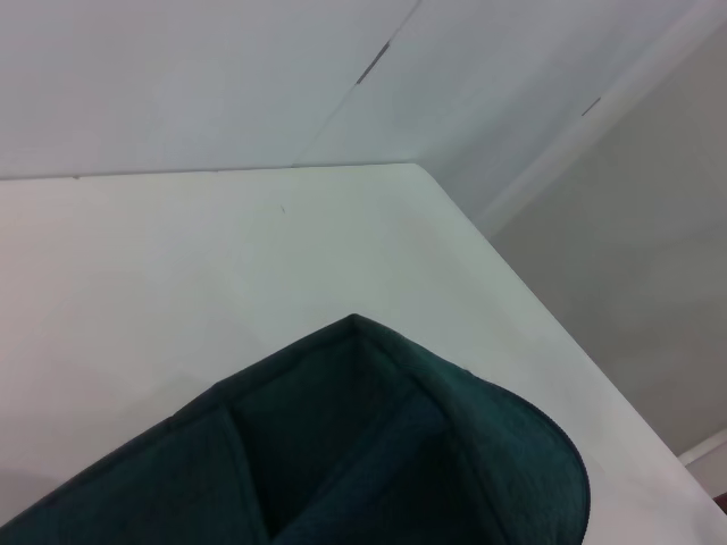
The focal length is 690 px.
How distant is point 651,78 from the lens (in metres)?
1.314

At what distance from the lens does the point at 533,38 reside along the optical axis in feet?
2.466

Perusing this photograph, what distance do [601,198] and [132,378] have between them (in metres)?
1.311

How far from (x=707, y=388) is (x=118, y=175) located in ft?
4.475

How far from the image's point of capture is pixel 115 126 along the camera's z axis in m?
0.439

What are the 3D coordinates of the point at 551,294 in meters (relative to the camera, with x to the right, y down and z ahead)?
(0.445, 0.043, 1.582)

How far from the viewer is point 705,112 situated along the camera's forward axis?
1.389 m

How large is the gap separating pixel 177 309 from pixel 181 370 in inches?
1.89

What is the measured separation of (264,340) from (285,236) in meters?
0.125

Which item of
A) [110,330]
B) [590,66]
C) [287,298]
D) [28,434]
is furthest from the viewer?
[590,66]

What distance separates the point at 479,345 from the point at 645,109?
0.994 meters

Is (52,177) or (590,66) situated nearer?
(52,177)

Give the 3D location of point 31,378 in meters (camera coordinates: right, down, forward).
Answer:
(-0.162, 0.051, 0.348)

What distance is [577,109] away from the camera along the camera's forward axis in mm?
1132

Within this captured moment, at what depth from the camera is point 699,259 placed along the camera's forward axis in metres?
1.433

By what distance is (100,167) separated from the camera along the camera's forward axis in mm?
466

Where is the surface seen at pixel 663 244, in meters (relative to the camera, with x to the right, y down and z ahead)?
(0.644, -0.065, 1.461)

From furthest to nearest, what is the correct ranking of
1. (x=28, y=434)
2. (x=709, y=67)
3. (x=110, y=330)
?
(x=709, y=67) → (x=110, y=330) → (x=28, y=434)

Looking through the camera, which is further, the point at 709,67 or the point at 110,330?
the point at 709,67

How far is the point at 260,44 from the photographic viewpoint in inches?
18.11

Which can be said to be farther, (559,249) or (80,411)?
(559,249)

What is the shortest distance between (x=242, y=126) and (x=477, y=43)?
0.271m

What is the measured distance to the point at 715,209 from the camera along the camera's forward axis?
1.406 metres
